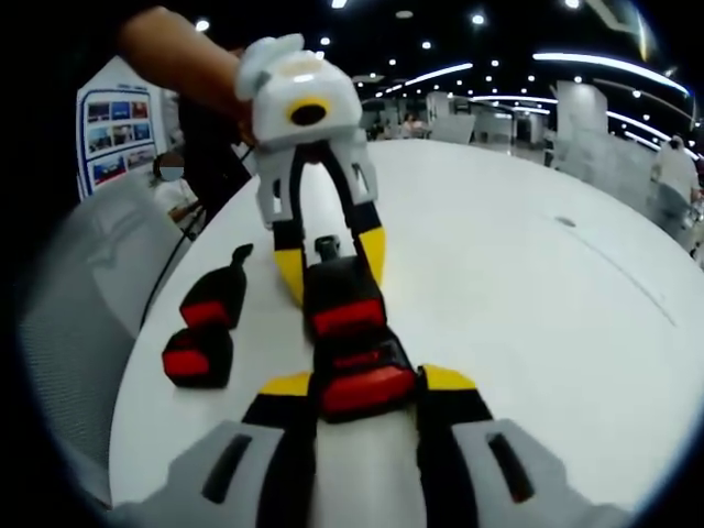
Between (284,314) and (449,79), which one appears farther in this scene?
(449,79)

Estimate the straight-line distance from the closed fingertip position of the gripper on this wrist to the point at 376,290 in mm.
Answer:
52

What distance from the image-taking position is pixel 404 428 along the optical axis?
100 millimetres

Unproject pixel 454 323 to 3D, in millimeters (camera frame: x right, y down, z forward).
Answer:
(70, 39, 155)

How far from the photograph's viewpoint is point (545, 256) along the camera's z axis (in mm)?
207

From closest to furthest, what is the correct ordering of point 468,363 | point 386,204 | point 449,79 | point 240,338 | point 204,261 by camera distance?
point 468,363 < point 240,338 < point 204,261 < point 386,204 < point 449,79

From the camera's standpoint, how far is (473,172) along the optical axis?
50.1cm

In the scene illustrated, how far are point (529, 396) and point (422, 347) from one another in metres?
0.082

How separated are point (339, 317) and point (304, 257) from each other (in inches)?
2.64

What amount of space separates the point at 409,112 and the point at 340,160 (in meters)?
5.903

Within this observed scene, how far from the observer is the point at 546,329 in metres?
0.133

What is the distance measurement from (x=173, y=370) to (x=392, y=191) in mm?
412

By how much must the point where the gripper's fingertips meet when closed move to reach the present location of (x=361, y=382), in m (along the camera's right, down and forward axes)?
(-0.003, -0.008, -0.024)

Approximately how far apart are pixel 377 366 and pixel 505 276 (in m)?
0.160

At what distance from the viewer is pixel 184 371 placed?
0.108 m

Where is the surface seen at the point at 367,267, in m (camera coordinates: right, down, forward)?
(0.007, -0.001, 0.169)

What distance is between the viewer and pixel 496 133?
3.989 m

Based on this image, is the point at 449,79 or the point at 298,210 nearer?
the point at 298,210

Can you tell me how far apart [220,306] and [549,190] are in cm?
65.5

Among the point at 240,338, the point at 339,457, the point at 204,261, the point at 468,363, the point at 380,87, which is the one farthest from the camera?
the point at 380,87

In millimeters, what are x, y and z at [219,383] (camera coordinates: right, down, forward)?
(-90, 74, 118)

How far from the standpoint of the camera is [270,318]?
17.7 centimetres

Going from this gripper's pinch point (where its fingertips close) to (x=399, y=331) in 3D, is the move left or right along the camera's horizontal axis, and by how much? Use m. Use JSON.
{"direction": "right", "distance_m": 0.025}

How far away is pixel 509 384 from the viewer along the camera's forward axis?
108 mm

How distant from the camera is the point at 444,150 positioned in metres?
0.880

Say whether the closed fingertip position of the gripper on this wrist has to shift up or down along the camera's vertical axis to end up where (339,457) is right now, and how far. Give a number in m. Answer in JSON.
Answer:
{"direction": "down", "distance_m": 0.034}

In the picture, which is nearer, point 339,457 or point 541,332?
point 339,457
